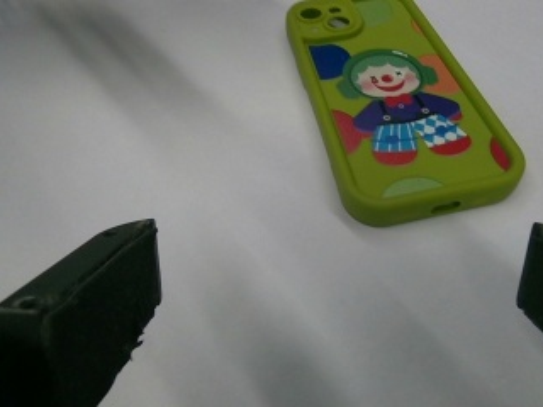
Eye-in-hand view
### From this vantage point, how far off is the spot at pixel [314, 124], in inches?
Around 7.0 in.

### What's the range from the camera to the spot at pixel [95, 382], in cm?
Depth: 6.6 cm.

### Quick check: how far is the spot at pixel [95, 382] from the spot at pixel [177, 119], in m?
Close to 0.146 m.

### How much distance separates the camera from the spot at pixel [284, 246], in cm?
The depth is 14.4 cm.

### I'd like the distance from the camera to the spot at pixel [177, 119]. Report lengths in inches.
Roughly 7.5 in from the viewpoint.

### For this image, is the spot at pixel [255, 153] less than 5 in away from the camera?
No

